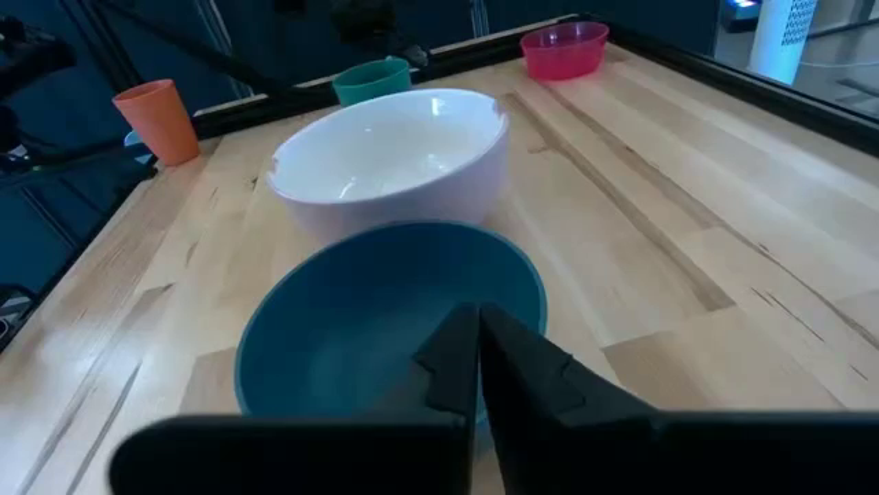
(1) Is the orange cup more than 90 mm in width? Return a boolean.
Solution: False
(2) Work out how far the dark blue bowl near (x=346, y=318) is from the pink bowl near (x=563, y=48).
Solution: 489 mm.
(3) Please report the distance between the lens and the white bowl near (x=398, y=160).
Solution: 411 mm.
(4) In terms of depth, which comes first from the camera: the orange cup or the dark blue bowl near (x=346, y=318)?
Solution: The dark blue bowl.
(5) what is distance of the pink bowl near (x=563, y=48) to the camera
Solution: 583 mm.
